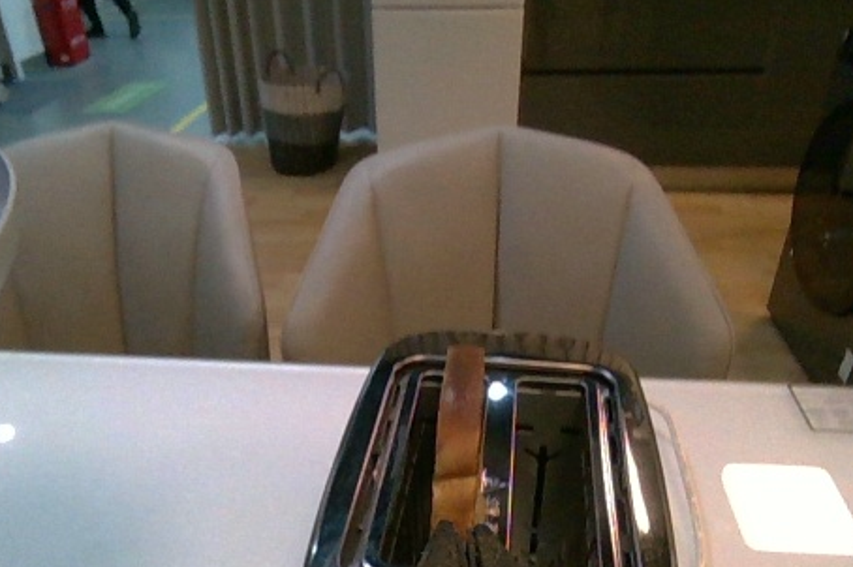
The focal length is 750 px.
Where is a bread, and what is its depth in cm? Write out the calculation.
Pixel: (461, 417)
Edge pixels: (436, 437), (483, 438)
Size in the image = sqrt((483 - 436)**2 + (438 - 437)**2) = 47 px
True size ~ 1.9 cm
Distance = focal length * true size / size in the image = 750 * 1.9 / 47 = 30.3 cm
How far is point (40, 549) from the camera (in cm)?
56.7
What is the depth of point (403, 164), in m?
0.873
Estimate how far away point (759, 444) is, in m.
0.660
